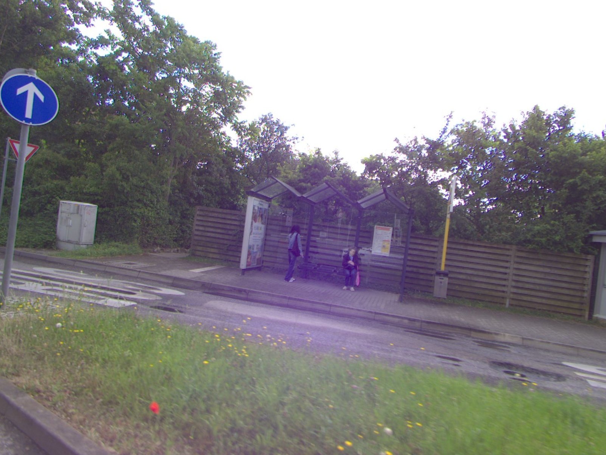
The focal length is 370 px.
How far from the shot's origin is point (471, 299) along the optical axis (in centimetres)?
1097

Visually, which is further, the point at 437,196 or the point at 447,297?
the point at 437,196

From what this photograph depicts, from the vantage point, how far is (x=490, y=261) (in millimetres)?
10865

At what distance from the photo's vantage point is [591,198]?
1054 cm

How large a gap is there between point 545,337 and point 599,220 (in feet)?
20.2

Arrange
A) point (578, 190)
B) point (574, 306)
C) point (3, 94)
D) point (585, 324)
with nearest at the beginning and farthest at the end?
point (585, 324)
point (574, 306)
point (578, 190)
point (3, 94)

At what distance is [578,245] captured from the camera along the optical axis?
10.2 m

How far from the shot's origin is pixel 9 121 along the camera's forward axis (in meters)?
13.9

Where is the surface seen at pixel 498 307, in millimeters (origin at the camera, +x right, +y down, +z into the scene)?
(5682, 2224, 10529)

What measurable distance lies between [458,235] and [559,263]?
9.37ft

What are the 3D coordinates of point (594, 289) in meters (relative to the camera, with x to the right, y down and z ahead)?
(8.79, 1.79, 10.79)

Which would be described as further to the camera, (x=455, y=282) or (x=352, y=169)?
(x=352, y=169)

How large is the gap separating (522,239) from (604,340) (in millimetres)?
3574

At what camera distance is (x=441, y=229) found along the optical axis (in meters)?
10.9

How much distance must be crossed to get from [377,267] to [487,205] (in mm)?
6055

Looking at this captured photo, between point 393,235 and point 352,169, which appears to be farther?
point 352,169

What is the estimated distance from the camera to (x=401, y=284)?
35.6ft

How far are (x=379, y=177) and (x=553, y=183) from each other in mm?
5722

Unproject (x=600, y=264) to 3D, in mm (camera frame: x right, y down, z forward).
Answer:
(8470, 1001, 10185)

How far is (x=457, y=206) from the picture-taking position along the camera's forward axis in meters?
11.4

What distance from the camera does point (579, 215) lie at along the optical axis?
37.2ft

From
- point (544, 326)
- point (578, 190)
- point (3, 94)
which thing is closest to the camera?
point (544, 326)

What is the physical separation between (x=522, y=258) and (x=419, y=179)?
3.74 metres
